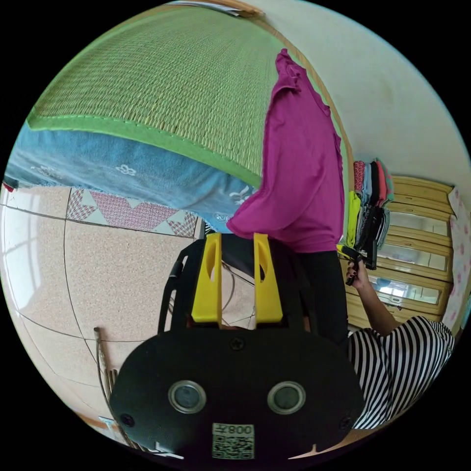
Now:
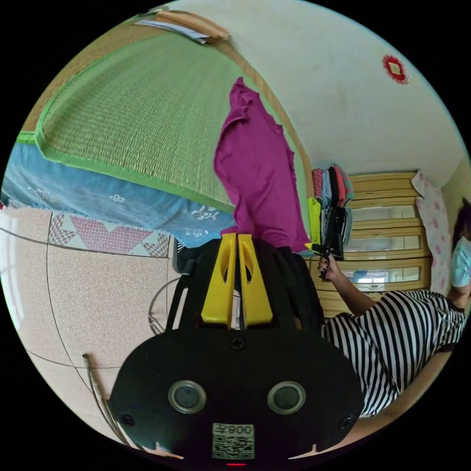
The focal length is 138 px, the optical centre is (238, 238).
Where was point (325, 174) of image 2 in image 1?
[367, 168]
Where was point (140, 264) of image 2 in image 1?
[163, 243]
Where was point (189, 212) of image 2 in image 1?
[226, 193]
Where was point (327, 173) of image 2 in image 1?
[369, 167]
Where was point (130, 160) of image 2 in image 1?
[140, 111]
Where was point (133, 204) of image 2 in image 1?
[149, 178]
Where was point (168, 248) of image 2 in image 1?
[194, 227]
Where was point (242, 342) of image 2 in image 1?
on the gripper
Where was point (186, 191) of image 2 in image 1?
[227, 161]
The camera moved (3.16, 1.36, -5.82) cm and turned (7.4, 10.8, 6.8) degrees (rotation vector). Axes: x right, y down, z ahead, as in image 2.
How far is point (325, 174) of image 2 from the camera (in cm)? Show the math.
Match in image 1: (367, 168)
Lens distortion: too large to triangulate
Estimated depth ≈ 110.7 cm
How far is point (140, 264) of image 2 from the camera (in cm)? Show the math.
Match in image 1: (163, 243)
Lens distortion: too large to triangulate
Estimated depth ≈ 55.9 cm
